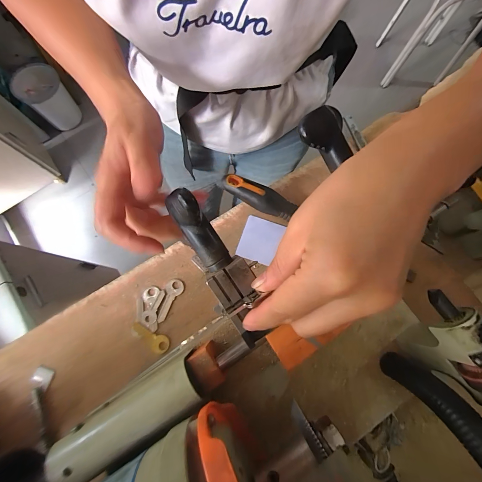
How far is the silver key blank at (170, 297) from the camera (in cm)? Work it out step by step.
Endpoints: (183, 282), (157, 321)
Actual size ≈ 5.5 cm
Size in the image = √((183 − 157)² + (321 − 282)²) = 47 px
Focal length ≈ 260 px
Distance from the camera = focal length × actual size / size in the image = 260 × 5.5 / 47 = 30.4 cm
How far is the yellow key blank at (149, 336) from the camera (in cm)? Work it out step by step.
Endpoints: (133, 329), (170, 347)
Actual size ≈ 4.6 cm
Size in the image = √((170 − 133)² + (347 − 329)²) = 41 px
Distance from the camera = focal length × actual size / size in the image = 260 × 4.6 / 41 = 29.2 cm
